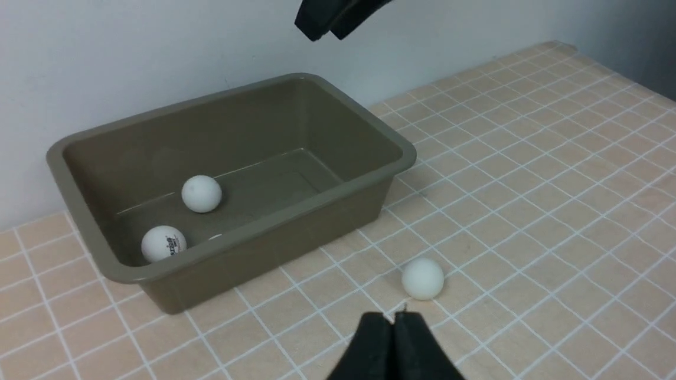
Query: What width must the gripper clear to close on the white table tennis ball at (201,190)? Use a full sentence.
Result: The white table tennis ball at (201,190) is approximately 1.6 inches in width.
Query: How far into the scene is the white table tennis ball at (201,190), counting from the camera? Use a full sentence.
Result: The photo places the white table tennis ball at (201,190) at a depth of 22.7 inches.
